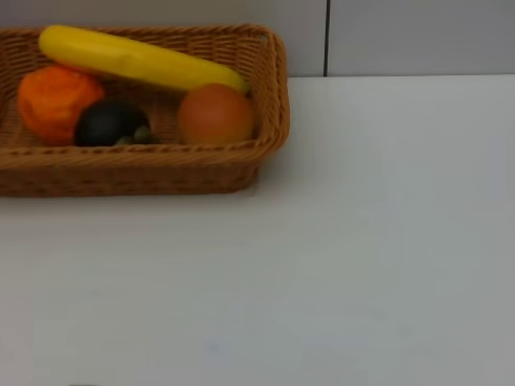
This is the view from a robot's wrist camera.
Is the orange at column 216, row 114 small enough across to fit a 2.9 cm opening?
No.
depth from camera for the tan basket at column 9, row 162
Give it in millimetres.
Approx. 466 mm.
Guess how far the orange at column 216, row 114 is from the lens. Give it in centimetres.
Approx. 51.2 cm.
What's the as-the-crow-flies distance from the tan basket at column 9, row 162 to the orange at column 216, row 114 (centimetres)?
Approx. 15.8 cm.
